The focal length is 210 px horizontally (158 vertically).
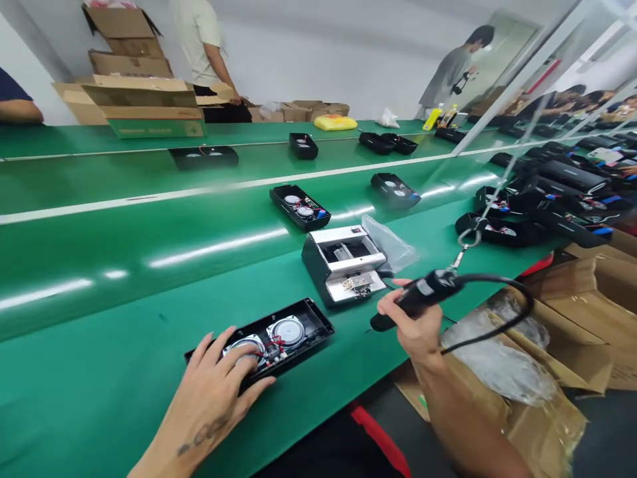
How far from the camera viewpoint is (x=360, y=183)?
2.807 feet

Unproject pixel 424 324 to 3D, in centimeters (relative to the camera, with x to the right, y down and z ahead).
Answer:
(14.0, 15.0, 27.5)

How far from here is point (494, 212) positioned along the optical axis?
777 millimetres

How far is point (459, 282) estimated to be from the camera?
0.724 feet

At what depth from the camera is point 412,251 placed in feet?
1.316

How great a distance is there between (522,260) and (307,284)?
0.729 m

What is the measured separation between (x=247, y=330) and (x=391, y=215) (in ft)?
2.332

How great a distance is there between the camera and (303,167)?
1041 mm

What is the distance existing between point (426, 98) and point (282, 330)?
358.0cm

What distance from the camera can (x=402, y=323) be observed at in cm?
27.1

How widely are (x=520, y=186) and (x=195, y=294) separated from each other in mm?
1387

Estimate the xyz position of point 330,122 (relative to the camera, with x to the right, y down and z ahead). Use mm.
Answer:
(72, -957, 1283)

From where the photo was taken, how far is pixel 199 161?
80.9 cm

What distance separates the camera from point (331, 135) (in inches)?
49.75

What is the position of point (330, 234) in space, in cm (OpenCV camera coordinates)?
(2.5, -1.4, 43.4)

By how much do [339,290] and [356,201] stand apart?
1.833ft

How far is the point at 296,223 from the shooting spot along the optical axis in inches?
24.05
